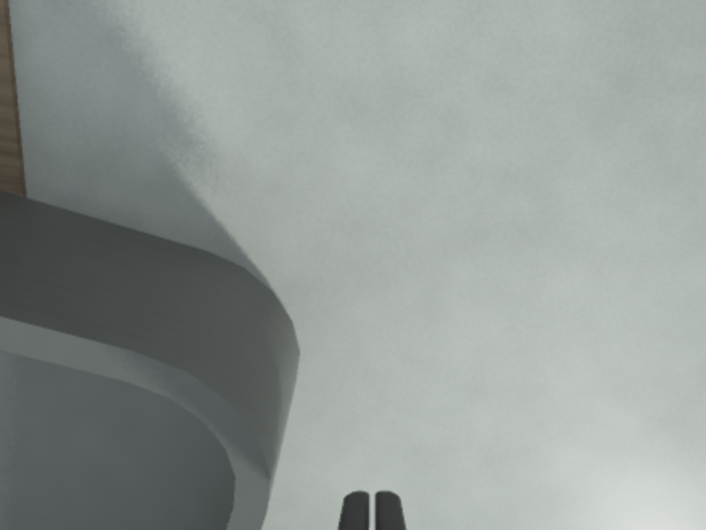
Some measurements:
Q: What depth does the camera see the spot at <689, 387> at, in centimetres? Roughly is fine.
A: 15 centimetres
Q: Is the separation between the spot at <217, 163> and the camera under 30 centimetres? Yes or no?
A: yes
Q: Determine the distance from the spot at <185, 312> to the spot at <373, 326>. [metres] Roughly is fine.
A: 0.05 metres
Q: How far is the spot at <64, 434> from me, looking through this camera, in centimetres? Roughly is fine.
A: 16 centimetres
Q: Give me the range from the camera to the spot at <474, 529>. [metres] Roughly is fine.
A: 0.18 metres
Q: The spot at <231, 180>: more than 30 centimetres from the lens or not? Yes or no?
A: no
